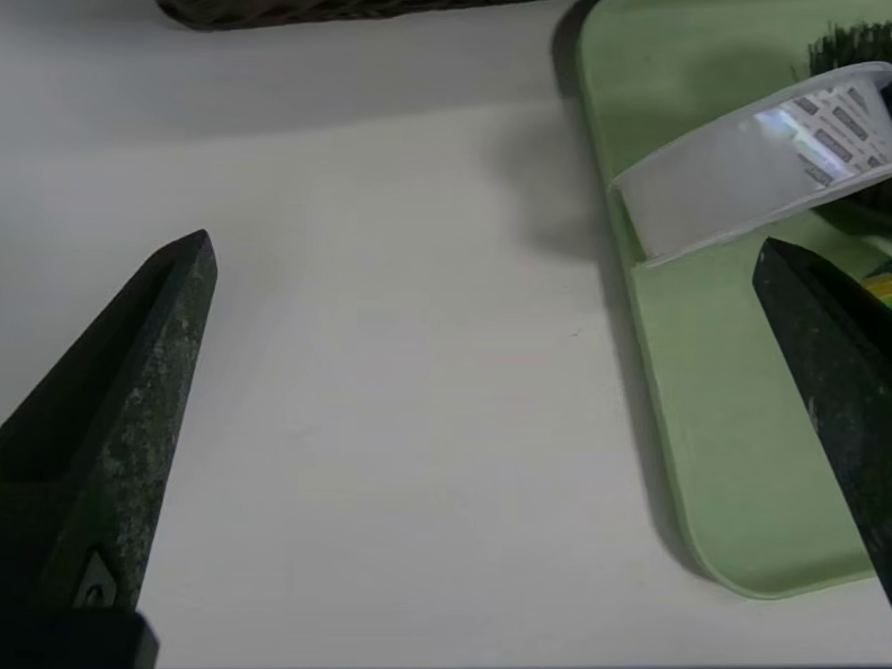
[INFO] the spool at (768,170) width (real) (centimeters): 3.7
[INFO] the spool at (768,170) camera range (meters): 0.227
